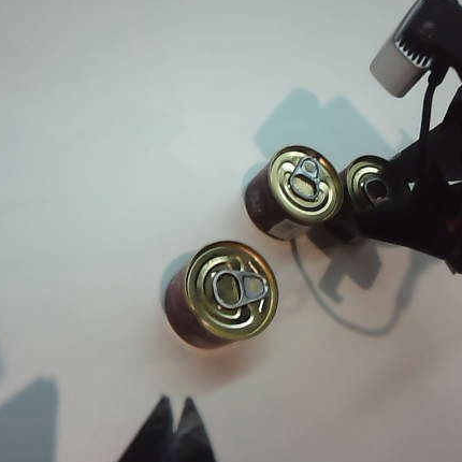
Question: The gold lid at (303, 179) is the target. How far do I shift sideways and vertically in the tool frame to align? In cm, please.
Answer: Right 5.8 cm, down 4.6 cm

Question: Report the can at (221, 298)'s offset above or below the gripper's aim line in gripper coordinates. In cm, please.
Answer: Down 7.8 cm

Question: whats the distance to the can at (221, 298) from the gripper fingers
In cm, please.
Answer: 15.7 cm

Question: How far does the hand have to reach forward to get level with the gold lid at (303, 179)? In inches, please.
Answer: 8.5 in

